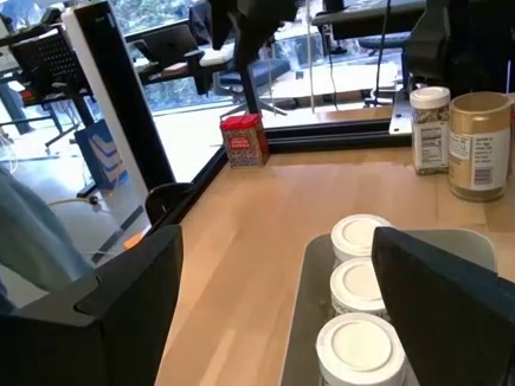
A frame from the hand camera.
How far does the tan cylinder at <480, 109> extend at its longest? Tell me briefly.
Around 5 inches, longest side.

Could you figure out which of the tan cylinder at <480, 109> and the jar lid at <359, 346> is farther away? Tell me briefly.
The tan cylinder, I'd say.

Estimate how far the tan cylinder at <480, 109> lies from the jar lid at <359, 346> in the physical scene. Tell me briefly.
I'd say 13 inches.

